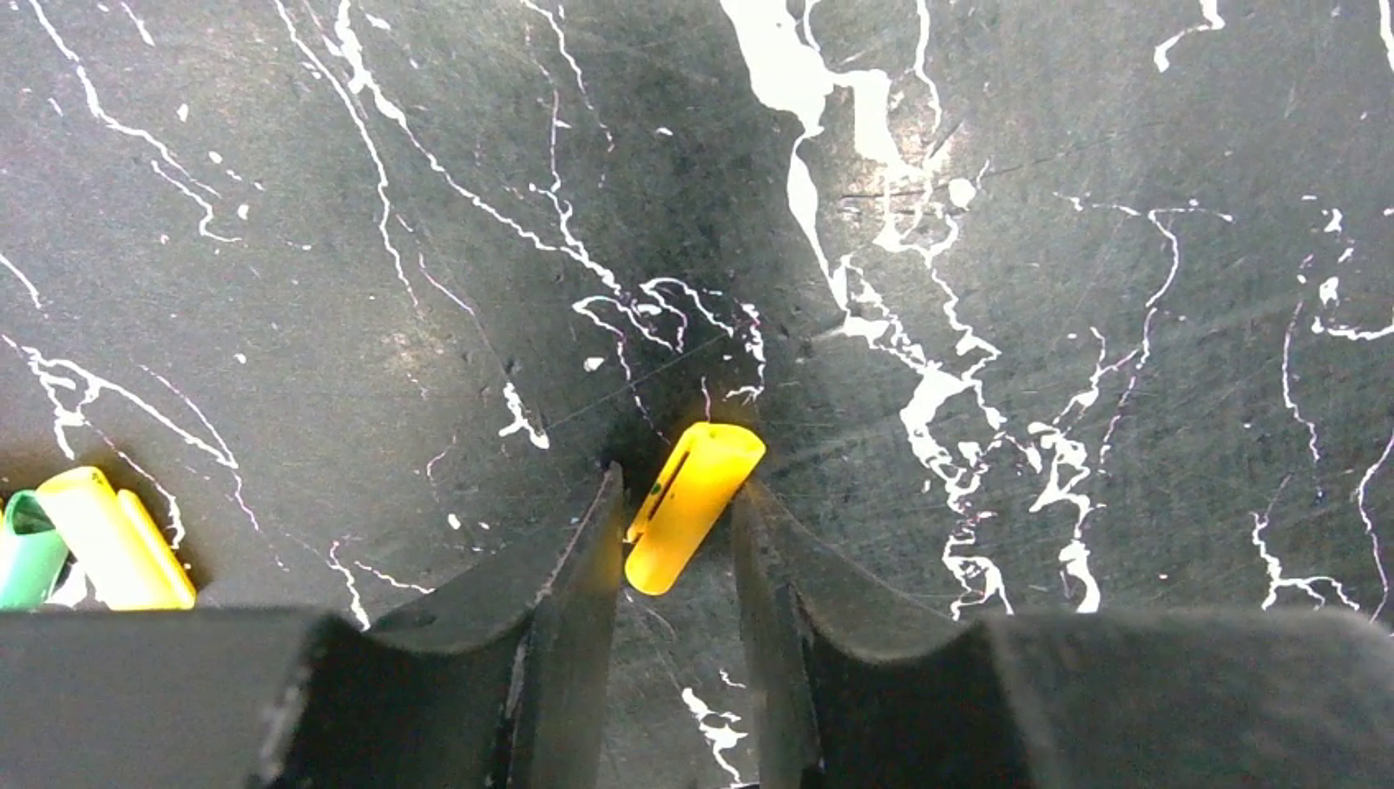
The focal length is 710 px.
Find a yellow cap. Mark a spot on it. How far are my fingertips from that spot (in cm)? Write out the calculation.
Where the fingertips would meet: at (674, 491), depth ≈ 14.9 cm
Yellow cap: at (719, 451), depth ≈ 13.9 cm
Ahead = object depth - fingertip depth = 13.9 - 14.9 = -1.0 cm
Right of the fingertips ≈ 0.9 cm
Down from the fingertips ≈ -0.9 cm
Straight-line distance = √(ahead² + right² + down²) = √((-1.0)² + 0.9² + (-0.9)²) = 1.6 cm
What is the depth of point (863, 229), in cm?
12.4
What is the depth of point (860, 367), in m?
0.136
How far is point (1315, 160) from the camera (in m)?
0.118
